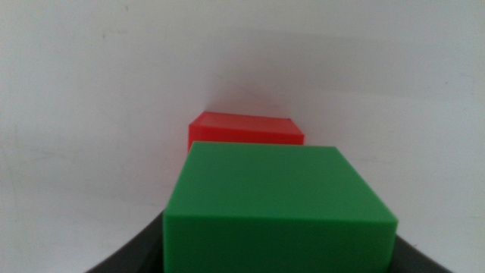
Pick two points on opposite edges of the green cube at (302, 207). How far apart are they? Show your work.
Physical span ≈ 5.8 cm
Opposite edges: (167, 207), (386, 207)
Span in the image = 386 − 167 = 219 px
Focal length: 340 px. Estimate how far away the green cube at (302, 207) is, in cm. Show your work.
Depth = focal length × physical span / span in the image = 340 × 5.8 / 219 = 9.0 cm
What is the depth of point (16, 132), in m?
0.197
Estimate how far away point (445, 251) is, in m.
0.208
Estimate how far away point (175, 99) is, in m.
0.191
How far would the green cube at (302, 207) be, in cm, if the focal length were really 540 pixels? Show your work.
Depth = focal length × physical span / span in the image = 540 × 5.8 / 219 = 14.3 cm
